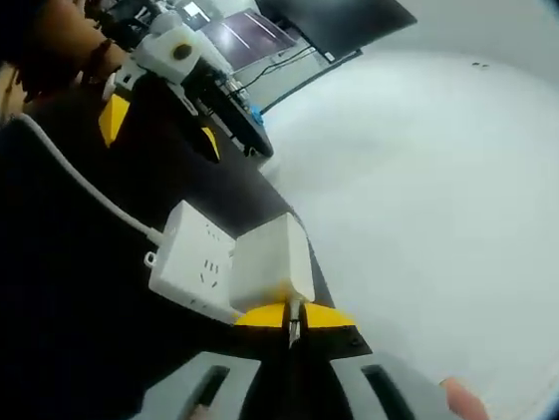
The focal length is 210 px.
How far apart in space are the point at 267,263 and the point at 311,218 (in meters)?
0.692

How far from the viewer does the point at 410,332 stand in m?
0.358

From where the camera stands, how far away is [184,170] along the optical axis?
0.289 meters

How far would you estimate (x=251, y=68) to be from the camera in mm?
2061

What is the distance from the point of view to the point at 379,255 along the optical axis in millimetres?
542

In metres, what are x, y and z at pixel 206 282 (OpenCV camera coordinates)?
(-0.062, 0.061, 0.163)

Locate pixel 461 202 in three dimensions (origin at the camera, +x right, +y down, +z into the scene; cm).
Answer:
(53.0, -2.2, 44.4)

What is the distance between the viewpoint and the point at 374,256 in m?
0.551

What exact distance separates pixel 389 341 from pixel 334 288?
231 mm

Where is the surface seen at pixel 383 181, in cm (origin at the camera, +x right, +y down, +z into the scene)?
(37.6, -10.6, 69.5)

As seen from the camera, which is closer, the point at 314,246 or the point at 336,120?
the point at 314,246

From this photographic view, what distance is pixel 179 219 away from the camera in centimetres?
17.8

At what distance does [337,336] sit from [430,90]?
4.390 ft

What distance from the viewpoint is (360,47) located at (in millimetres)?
432

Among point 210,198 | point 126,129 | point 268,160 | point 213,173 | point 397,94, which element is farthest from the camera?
point 268,160

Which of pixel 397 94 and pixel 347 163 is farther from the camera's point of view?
pixel 397 94

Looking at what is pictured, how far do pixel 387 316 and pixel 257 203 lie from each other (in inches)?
16.84

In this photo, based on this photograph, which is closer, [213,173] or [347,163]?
[213,173]

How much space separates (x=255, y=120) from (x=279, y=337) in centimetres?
163.8

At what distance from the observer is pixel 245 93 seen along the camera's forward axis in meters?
1.423

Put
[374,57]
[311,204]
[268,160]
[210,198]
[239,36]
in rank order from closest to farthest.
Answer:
[210,198] < [239,36] < [311,204] < [268,160] < [374,57]

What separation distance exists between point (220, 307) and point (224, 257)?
0.051 metres

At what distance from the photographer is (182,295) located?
5.67 inches
